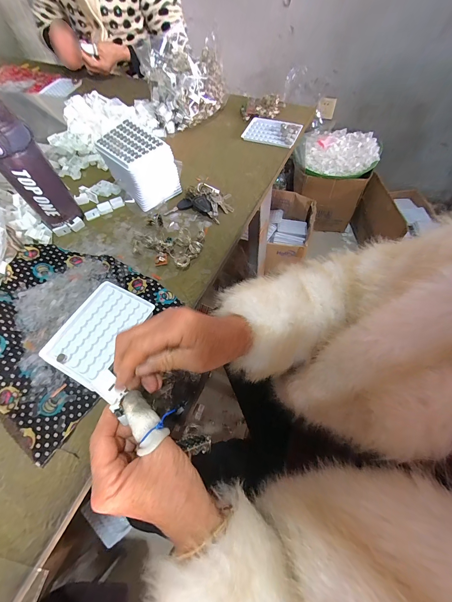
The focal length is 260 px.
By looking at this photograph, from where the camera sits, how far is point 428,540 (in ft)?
0.489

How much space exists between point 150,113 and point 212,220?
403 mm

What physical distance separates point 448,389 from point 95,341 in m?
0.374

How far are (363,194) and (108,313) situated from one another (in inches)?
48.76

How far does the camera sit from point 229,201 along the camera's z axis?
51.8 cm

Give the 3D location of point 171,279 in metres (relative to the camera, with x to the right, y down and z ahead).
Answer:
(-0.091, -0.036, 0.429)

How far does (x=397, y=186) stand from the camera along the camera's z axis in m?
1.310

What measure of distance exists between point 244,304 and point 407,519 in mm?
210

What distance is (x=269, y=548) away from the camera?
0.211m

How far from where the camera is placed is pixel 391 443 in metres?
0.217

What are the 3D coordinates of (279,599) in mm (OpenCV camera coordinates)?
(39, 221, 189)

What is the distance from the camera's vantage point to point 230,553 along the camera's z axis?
0.194 metres

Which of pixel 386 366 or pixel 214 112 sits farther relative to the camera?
pixel 214 112

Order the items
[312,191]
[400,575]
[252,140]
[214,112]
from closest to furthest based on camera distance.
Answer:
[400,575] → [252,140] → [214,112] → [312,191]

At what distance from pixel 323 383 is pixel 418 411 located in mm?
87

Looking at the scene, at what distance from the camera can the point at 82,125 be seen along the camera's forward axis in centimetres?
61.9

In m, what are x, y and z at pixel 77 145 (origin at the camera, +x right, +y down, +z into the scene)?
(-0.353, -0.371, 0.608)

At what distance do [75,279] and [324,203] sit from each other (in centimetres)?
115.8

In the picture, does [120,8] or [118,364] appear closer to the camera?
[118,364]

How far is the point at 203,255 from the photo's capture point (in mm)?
451

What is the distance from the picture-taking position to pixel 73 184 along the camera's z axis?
1.939 ft

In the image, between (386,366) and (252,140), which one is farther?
(252,140)

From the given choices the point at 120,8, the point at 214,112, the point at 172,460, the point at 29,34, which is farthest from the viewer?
the point at 29,34
